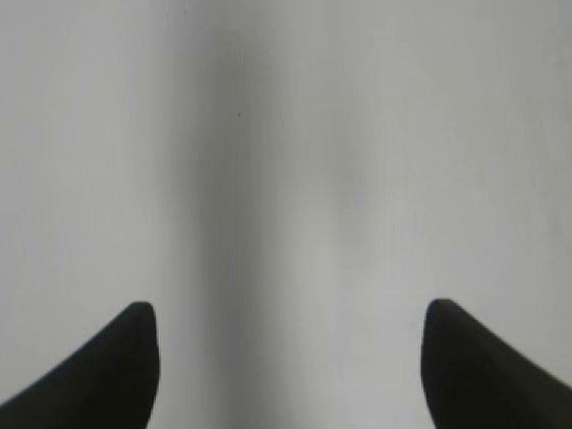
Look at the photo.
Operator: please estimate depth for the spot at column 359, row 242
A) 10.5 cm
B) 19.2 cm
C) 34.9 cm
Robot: C
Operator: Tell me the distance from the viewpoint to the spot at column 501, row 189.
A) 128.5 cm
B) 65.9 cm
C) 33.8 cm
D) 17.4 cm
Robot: C
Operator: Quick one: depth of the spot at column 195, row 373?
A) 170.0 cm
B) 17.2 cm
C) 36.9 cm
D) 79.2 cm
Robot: C
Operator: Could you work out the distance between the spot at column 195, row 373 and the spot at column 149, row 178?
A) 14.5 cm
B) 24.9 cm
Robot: A
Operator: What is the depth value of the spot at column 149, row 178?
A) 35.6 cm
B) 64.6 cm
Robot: A
